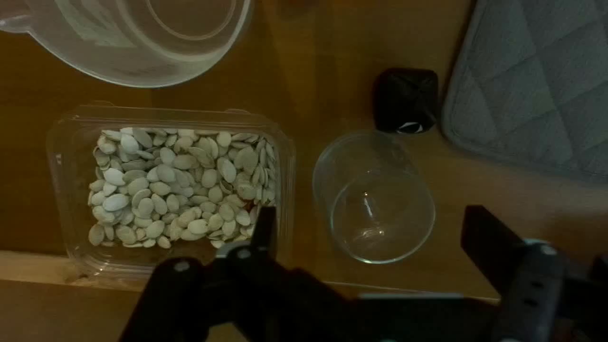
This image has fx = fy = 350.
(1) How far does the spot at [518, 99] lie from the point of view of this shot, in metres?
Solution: 0.314 metres
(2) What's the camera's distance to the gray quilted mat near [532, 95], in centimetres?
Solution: 31.4 centimetres
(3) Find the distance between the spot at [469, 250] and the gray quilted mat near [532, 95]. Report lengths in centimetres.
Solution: 23.0 centimetres
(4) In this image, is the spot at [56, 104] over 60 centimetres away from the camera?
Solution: No
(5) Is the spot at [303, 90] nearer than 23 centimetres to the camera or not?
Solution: No
